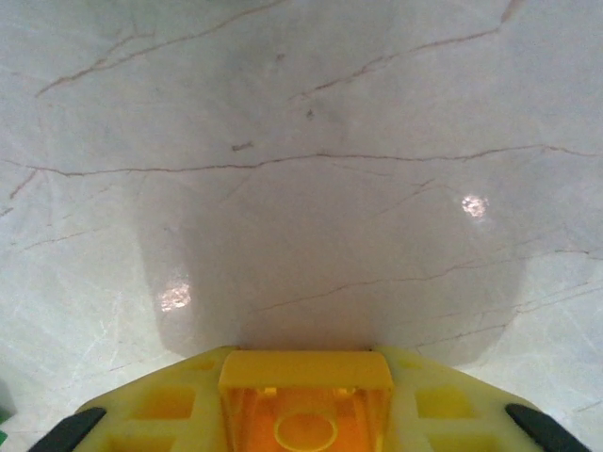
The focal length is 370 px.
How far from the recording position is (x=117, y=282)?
8.6 cm

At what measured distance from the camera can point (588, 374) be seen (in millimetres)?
92

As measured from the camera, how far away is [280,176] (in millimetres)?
73

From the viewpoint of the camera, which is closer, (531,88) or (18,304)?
(531,88)

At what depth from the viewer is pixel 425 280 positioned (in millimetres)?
82

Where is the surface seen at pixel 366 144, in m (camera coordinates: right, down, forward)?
(0.013, -0.015, 0.069)

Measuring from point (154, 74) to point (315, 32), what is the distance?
0.029 meters

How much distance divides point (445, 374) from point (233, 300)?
0.159 ft

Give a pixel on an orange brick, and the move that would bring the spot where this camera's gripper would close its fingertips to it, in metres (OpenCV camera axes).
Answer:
(306, 421), offset (0.001, 0.008, -0.012)

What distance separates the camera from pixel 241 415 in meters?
0.080

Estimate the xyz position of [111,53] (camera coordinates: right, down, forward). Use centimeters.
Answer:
(-3.2, -3.0, 6.4)

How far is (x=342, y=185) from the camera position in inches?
2.87

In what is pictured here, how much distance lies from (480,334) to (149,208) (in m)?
0.081

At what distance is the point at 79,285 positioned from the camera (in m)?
0.087

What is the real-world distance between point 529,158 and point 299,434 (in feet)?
0.242

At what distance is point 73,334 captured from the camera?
0.308 feet
